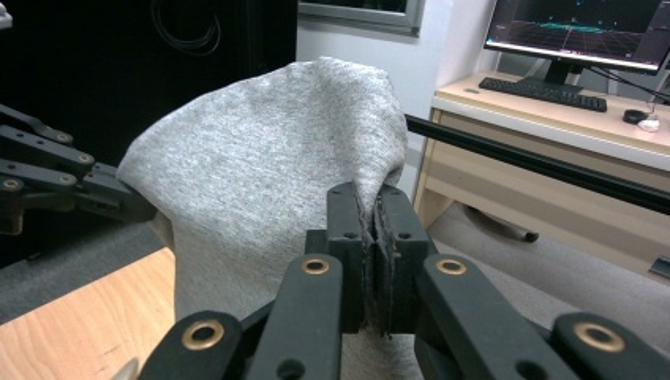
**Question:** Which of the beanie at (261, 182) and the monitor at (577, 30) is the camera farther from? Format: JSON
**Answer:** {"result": "monitor"}

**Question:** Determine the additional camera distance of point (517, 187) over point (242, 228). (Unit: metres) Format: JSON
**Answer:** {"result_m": 1.096}

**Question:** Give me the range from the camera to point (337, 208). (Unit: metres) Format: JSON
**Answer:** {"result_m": 0.092}

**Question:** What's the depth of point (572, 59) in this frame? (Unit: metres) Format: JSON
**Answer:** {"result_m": 1.303}

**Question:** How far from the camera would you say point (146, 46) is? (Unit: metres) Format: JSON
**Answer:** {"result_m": 1.280}

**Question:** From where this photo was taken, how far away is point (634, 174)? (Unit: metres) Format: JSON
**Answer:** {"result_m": 0.979}

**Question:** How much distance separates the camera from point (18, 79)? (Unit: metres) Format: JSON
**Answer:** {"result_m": 1.062}

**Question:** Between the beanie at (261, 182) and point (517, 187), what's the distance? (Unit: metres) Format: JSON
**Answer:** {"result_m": 1.288}

